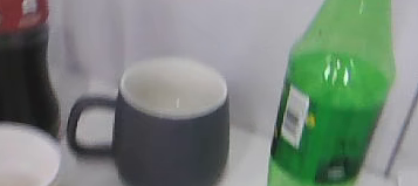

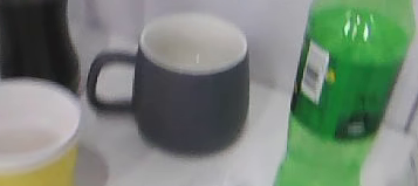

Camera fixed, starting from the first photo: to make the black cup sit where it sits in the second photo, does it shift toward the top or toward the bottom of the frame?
toward the top

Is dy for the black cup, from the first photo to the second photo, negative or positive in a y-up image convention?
positive

